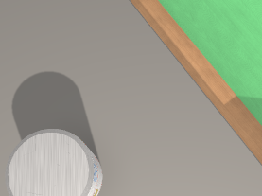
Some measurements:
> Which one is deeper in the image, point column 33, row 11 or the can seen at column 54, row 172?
point column 33, row 11
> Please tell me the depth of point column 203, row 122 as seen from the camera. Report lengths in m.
0.411 m
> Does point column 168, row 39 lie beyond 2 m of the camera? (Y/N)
N
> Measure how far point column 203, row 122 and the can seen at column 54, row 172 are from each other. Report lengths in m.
0.197 m
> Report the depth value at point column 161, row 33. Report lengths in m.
1.176 m
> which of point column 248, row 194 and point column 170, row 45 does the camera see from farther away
point column 170, row 45
